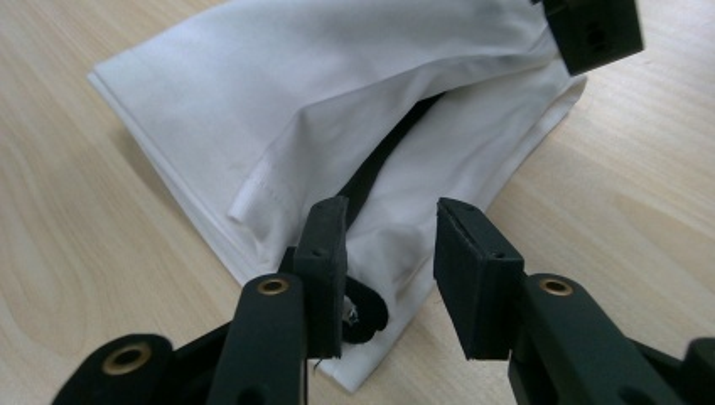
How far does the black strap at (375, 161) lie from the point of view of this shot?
Roughly 15.5 centimetres.
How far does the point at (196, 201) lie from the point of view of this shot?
Roughly 14.3 centimetres.
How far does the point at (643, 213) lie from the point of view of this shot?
Roughly 14.8 centimetres.
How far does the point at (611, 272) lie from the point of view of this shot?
Roughly 13.6 centimetres.
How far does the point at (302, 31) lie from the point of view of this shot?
Roughly 17.7 centimetres.
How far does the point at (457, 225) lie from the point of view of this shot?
Roughly 8.6 centimetres.
